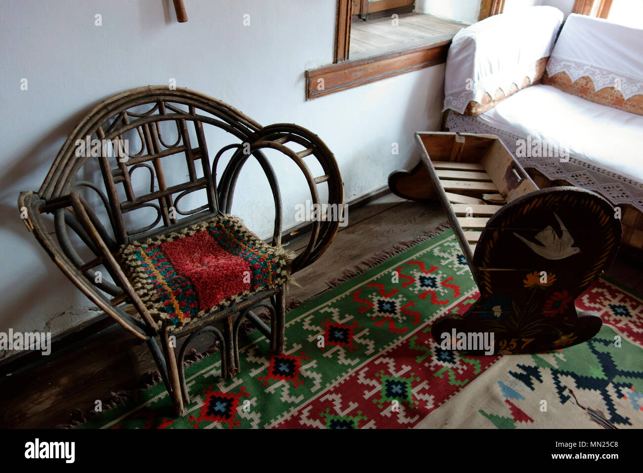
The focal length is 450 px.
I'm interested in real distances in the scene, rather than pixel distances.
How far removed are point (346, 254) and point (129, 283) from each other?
1.24 metres

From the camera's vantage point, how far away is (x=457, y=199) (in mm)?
2131

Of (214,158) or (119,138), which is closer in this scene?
(119,138)

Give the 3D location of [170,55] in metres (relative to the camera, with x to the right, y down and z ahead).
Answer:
(-0.51, -0.62, 1.54)

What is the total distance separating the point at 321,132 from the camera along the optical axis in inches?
87.0

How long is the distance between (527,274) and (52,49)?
167cm

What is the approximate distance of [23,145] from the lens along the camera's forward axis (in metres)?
1.38

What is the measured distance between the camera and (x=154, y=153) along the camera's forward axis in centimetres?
154

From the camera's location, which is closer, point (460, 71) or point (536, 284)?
point (536, 284)

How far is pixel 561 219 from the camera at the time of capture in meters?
1.46

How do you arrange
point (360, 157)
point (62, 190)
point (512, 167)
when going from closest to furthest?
point (62, 190)
point (512, 167)
point (360, 157)

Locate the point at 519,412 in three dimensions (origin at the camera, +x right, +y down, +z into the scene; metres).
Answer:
(0.71, 0.63, 1.62)

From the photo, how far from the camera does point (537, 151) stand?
2367 millimetres

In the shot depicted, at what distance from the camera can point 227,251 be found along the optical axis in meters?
1.54

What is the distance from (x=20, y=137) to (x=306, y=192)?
1.27 metres

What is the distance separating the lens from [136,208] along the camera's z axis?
5.10 feet

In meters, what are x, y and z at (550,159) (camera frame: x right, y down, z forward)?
(1.18, -0.40, 2.32)

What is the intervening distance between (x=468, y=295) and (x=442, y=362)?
0.43 meters

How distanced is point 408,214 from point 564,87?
1.32 meters

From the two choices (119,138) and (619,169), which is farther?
(619,169)

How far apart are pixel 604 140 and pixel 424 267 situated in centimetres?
114

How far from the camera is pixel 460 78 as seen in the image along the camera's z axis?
2518mm

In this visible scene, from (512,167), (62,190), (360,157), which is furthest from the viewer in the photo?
(360,157)
